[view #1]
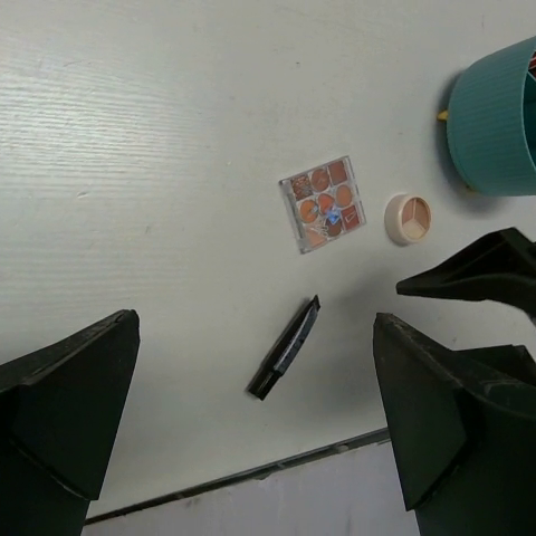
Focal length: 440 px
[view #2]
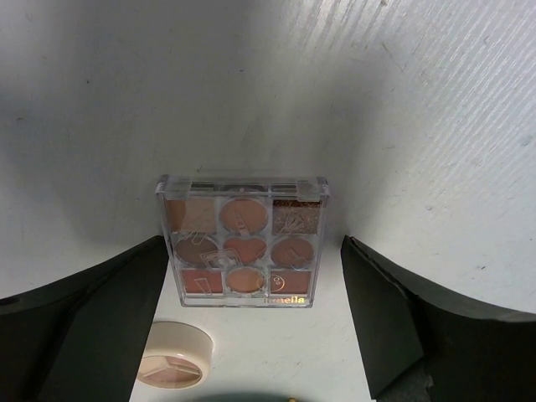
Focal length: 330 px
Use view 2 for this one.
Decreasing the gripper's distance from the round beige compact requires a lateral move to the left.
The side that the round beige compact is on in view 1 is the right.
